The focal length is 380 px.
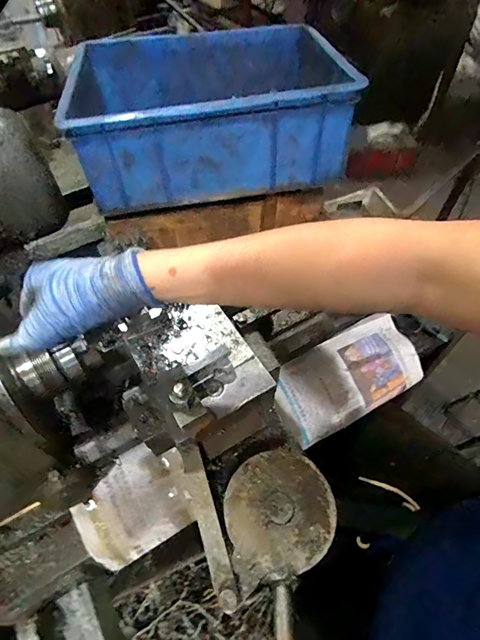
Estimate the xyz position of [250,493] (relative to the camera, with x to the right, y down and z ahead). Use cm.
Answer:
(0.9, 16.0, 35.1)

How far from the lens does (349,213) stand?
0.848 metres

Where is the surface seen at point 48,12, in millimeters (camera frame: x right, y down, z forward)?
(-506, -813, 991)

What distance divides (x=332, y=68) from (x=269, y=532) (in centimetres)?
60.4

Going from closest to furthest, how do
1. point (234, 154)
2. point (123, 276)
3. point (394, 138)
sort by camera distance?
point (123, 276) < point (234, 154) < point (394, 138)

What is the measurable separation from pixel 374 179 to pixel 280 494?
239.3cm

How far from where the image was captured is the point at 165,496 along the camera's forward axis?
503 millimetres

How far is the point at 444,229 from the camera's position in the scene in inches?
9.97

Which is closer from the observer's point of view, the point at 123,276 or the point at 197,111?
the point at 123,276

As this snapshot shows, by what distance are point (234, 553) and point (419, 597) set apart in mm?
175

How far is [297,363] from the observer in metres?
0.570

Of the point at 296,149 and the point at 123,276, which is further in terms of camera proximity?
the point at 296,149

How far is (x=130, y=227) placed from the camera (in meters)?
0.595

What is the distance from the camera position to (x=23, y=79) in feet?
3.067

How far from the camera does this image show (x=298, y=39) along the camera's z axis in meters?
0.648

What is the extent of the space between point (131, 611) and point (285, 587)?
87.4cm

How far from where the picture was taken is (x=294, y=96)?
0.492m

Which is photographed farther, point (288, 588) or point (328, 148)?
point (328, 148)

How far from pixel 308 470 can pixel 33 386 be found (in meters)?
0.267

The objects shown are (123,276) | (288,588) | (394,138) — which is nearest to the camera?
(123,276)

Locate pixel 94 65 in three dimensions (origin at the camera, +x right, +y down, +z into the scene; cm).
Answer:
(-25.0, -43.8, 64.6)

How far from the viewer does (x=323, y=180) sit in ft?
1.952

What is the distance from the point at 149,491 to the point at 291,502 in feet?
0.762
